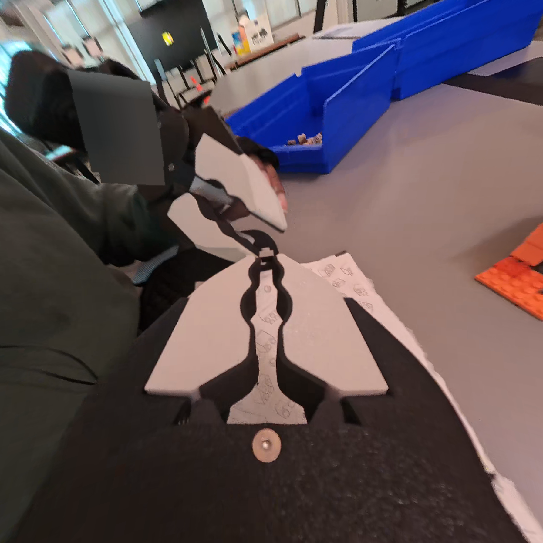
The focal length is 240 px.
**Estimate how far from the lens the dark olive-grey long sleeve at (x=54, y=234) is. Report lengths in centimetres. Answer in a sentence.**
From where the picture was taken, the dark olive-grey long sleeve at (x=54, y=234) is about 23.6 cm away.

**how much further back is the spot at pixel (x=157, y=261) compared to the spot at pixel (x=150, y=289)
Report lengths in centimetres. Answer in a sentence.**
The depth gap between the spot at pixel (x=150, y=289) and the farther spot at pixel (x=157, y=261) is 9.0 cm.

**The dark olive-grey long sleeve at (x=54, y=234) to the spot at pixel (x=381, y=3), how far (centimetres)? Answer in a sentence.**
The distance from the dark olive-grey long sleeve at (x=54, y=234) to the spot at pixel (x=381, y=3) is 543.8 cm.

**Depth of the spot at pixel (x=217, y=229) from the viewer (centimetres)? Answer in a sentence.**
Measured from the camera, the spot at pixel (x=217, y=229) is 16.8 cm away.

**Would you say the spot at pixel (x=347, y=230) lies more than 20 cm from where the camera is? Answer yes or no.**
yes

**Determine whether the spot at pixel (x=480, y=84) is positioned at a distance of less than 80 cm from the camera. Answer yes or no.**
yes

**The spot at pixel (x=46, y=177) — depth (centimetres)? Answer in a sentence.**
From the lens, the spot at pixel (x=46, y=177) is about 29.0 cm away.

